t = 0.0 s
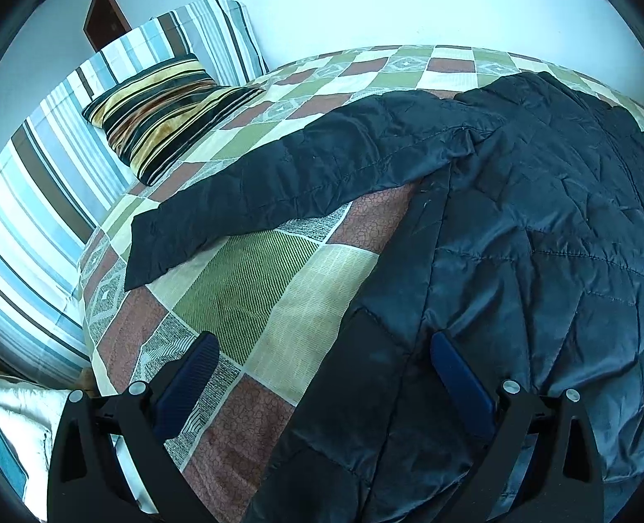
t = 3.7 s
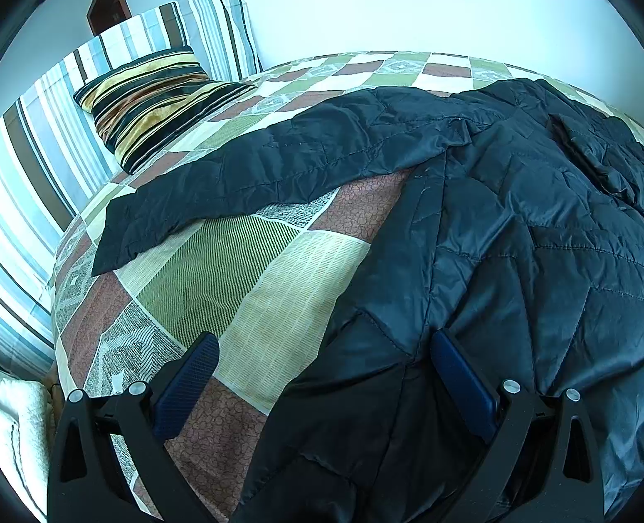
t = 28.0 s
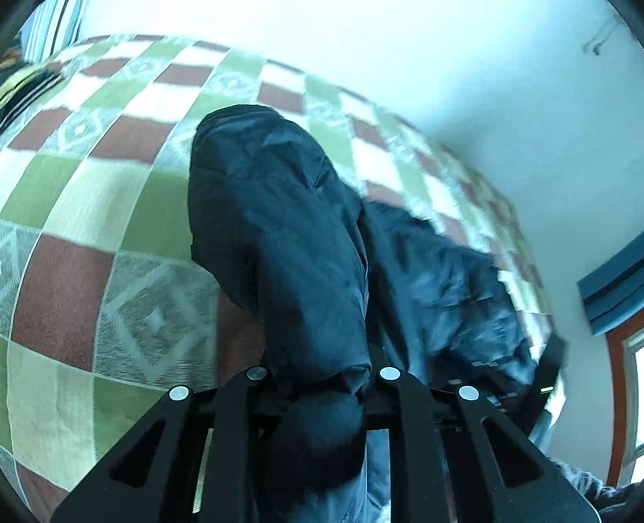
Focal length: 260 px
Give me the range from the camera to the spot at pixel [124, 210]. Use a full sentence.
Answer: The distance from the camera to the spot at pixel [124, 210] is 17.9 cm.
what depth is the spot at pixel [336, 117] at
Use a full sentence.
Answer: In this image, the depth of the spot at pixel [336, 117] is roughly 43.4 cm.
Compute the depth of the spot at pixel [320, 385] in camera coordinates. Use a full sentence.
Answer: In camera coordinates, the spot at pixel [320, 385] has a depth of 7.8 cm.
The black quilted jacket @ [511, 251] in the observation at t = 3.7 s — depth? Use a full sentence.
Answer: The distance from the camera to the black quilted jacket @ [511, 251] in the observation at t = 3.7 s is 10.1 cm.
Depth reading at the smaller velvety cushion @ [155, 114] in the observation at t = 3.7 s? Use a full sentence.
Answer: Along the camera's viewing axis, the smaller velvety cushion @ [155, 114] in the observation at t = 3.7 s is 41.0 cm out.
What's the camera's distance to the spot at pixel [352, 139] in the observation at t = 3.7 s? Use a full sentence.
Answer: Seen from the camera, the spot at pixel [352, 139] in the observation at t = 3.7 s lies at a depth of 18.7 cm.
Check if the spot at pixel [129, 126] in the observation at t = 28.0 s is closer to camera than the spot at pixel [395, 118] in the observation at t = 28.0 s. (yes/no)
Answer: yes
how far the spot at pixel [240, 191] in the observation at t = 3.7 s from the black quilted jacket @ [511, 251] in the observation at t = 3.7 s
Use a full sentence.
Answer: Between the spot at pixel [240, 191] in the observation at t = 3.7 s and the black quilted jacket @ [511, 251] in the observation at t = 3.7 s, the distance is 18.7 cm.
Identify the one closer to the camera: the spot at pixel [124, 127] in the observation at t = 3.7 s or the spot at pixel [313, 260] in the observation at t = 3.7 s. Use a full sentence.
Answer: The nearer to the camera, of the spot at pixel [124, 127] in the observation at t = 3.7 s and the spot at pixel [313, 260] in the observation at t = 3.7 s, is the spot at pixel [313, 260] in the observation at t = 3.7 s.
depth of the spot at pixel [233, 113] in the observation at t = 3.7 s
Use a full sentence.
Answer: The z-distance from the camera to the spot at pixel [233, 113] in the observation at t = 3.7 s is 41.5 cm.
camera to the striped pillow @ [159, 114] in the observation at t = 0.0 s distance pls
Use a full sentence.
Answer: Seen from the camera, the striped pillow @ [159, 114] in the observation at t = 0.0 s lies at a depth of 44.2 cm.
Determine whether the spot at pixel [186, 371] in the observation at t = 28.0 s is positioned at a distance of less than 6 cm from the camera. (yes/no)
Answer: no
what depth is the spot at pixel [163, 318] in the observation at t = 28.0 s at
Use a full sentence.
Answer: The photo places the spot at pixel [163, 318] in the observation at t = 28.0 s at a depth of 16.4 cm.
